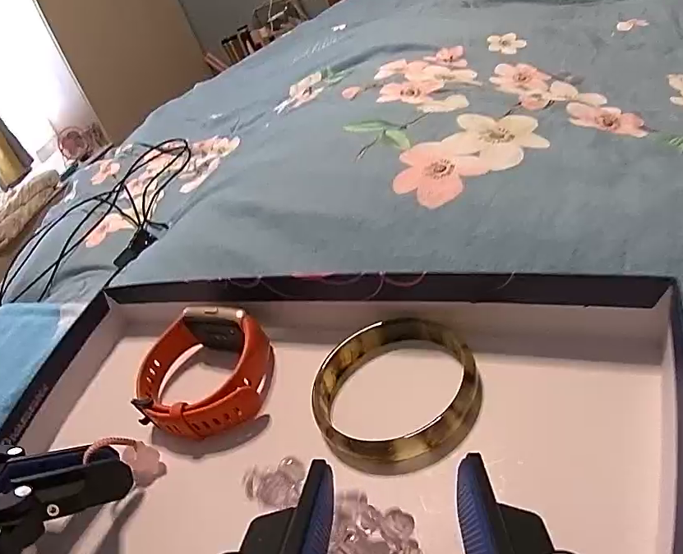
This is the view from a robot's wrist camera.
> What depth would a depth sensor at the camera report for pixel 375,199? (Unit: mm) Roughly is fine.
415mm.
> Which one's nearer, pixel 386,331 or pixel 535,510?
Pixel 535,510.
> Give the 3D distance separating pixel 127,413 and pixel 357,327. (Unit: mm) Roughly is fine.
127mm.
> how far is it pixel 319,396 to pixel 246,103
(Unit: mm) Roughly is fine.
898mm.
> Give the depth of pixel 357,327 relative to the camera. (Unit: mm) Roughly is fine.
209mm.
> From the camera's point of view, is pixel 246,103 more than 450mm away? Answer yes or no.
Yes.
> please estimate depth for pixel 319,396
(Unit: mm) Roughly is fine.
185mm.
